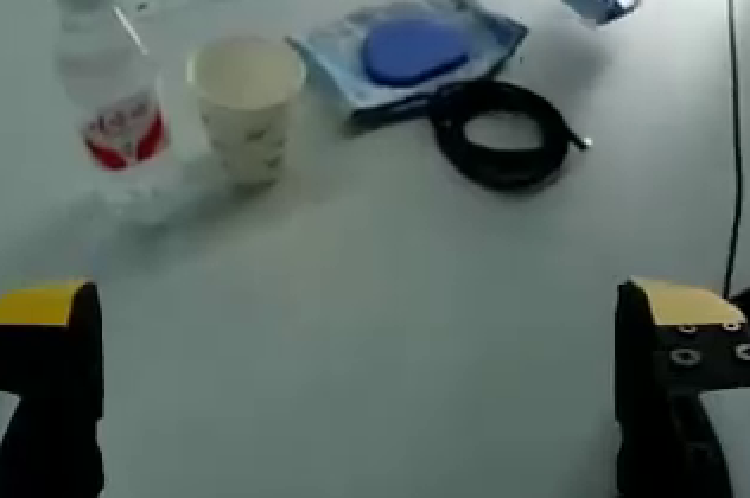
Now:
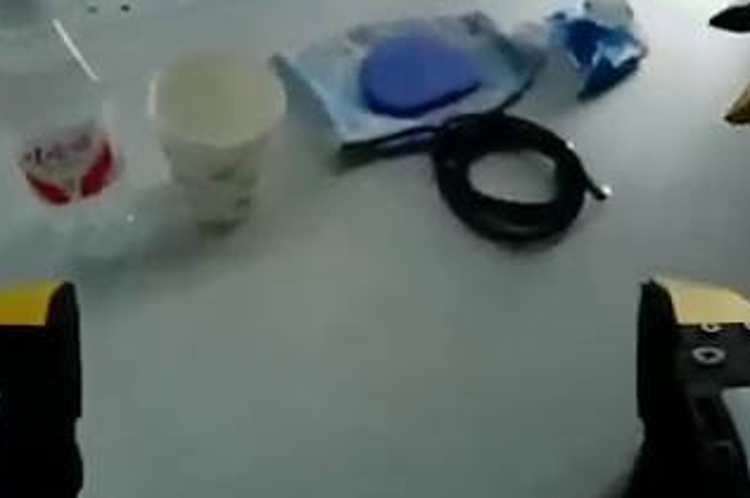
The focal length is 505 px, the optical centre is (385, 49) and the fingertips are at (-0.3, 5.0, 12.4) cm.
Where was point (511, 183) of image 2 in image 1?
[502, 137]
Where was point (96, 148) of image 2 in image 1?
[150, 116]
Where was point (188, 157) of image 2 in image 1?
[226, 122]
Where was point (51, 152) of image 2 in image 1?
[113, 120]
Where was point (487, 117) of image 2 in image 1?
[477, 83]
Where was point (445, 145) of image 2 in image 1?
[441, 109]
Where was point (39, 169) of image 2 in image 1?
[101, 136]
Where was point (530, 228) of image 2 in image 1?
[521, 176]
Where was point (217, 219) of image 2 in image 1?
[250, 180]
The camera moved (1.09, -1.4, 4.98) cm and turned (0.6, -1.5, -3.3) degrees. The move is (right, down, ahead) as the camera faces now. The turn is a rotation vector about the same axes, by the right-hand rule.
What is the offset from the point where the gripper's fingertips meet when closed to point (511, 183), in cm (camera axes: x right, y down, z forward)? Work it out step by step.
Match in image 1: (502, 137)
Lens distortion: too large to triangulate
Estimated depth ≈ 33.3 cm
Right of the camera ≈ 8.7 cm
Down from the camera ≈ 9.3 cm
Offset = (right, down, depth) - fingertips = (8.7, 9.3, 33.3) - (-0.3, 5.0, 12.4) = (9.0, 4.3, 20.9) cm
Between the fingers? no
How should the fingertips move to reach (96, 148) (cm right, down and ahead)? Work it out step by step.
Match in image 1: (150, 116)
Lens distortion: too large to triangulate
Estimated depth ≈ 20.6 cm
Right of the camera ≈ -13.6 cm
Down from the camera ≈ 4.6 cm
Offset = (right, down, depth) - fingertips = (-13.6, 4.6, 20.6) - (-0.3, 5.0, 12.4) = (-13.3, -0.4, 8.2) cm
Between the fingers? no
